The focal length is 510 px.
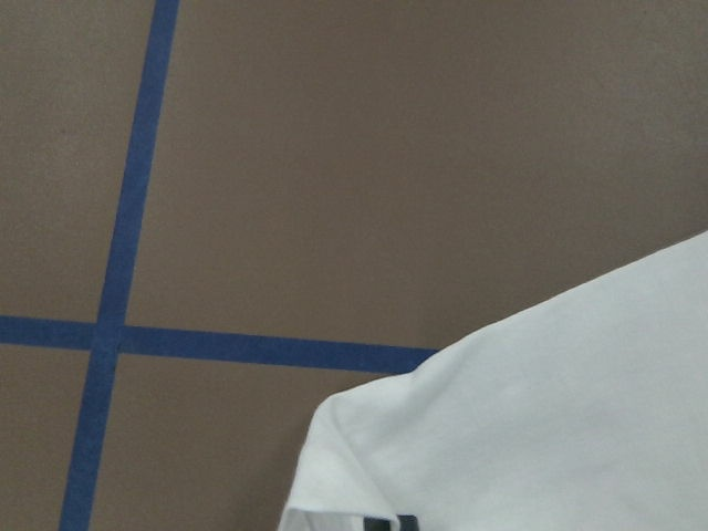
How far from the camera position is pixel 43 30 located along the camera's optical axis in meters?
0.21

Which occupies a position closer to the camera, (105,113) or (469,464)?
(469,464)

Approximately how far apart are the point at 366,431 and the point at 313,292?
0.171ft

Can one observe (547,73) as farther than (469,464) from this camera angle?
Yes

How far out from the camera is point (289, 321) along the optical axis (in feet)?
0.61

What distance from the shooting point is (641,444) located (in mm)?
178

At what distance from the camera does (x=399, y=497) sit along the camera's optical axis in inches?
6.75

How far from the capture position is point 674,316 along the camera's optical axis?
0.19 meters

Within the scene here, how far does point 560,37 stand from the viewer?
213 millimetres

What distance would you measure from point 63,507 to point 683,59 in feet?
0.95

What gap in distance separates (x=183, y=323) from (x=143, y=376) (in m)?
0.02

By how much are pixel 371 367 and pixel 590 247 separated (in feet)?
0.31

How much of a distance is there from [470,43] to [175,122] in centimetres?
12.3

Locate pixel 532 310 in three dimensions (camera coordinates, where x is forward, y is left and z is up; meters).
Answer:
(0.188, -0.065, -0.015)

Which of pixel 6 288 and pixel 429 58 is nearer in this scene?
pixel 6 288

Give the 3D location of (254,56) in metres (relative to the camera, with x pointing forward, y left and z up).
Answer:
(0.207, 0.040, 0.085)

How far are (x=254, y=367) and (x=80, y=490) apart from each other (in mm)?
69

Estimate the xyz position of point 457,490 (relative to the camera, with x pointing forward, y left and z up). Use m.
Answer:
(0.172, -0.034, -0.075)

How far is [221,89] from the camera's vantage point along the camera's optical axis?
0.20 m

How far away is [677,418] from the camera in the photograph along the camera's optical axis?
0.18 metres

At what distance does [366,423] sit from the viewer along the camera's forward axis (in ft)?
0.57
